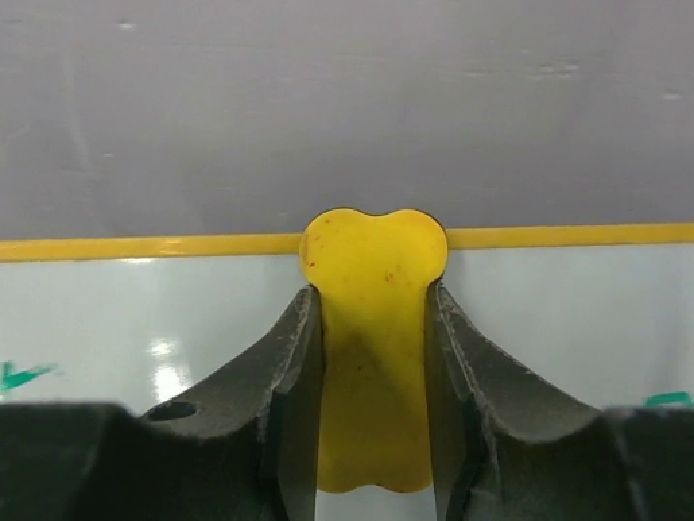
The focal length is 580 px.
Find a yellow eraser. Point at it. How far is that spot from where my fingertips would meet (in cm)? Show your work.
Where the fingertips would meet: at (376, 300), depth ≈ 15.0 cm
Yellow eraser: at (373, 246), depth ≈ 14.7 cm
Ahead = object depth - fingertip depth = 14.7 - 15.0 = -0.3 cm
Right of the fingertips ≈ -0.1 cm
Down from the fingertips ≈ -1.4 cm
Straight-line distance = sqrt(ahead^2 + right^2 + down^2) = sqrt((-0.3)^2 + (-0.1)^2 + (-1.4)^2) = 1.4 cm
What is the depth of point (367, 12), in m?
0.218
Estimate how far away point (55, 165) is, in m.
0.289
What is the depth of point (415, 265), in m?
0.147
